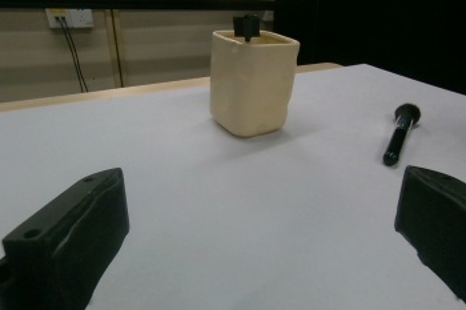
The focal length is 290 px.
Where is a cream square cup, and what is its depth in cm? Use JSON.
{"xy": [253, 65], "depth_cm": 29.5}
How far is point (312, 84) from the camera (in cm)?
54.5
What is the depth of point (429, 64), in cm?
102.8
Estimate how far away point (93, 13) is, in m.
1.239
